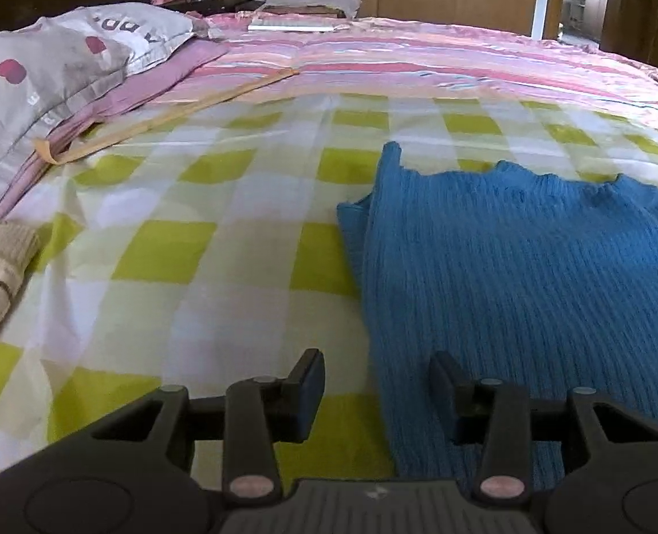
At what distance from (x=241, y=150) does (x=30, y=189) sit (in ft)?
0.675

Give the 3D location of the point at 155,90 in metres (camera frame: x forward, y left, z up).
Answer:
(0.547, 0.257, 0.251)

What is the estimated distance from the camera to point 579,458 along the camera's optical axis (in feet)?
0.218

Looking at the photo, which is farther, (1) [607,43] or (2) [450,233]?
(1) [607,43]

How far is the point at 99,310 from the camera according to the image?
21.4 centimetres

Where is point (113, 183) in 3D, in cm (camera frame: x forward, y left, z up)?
(32.3, 18.3, 6.9)

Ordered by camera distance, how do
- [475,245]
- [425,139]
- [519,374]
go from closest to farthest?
[519,374] < [475,245] < [425,139]

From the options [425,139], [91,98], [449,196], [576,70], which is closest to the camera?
[449,196]

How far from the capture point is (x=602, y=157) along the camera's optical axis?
1.141 feet

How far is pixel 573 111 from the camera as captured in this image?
17.83 inches

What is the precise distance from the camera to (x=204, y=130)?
40.6 cm

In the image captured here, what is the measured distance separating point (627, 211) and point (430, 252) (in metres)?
0.156

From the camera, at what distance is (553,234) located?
22.8cm

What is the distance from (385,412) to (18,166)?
0.373 metres

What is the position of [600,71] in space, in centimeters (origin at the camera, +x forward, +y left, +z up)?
(70.3, -56.5, 42.0)

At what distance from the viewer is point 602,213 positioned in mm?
248

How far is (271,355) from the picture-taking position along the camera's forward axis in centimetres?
19.1

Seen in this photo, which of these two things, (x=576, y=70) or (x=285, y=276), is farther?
(x=576, y=70)

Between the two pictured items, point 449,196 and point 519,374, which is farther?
point 449,196

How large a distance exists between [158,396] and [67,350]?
0.145 meters

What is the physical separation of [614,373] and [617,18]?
410.5 cm

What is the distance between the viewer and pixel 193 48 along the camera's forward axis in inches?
25.88

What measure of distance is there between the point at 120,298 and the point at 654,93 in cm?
92.5
